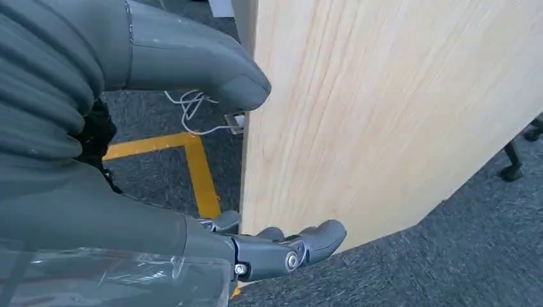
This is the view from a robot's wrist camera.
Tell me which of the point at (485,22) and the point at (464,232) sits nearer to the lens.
the point at (485,22)

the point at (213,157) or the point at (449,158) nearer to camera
the point at (449,158)

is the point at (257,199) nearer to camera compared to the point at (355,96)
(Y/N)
N

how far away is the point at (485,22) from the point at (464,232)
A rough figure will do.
approximately 0.83 m

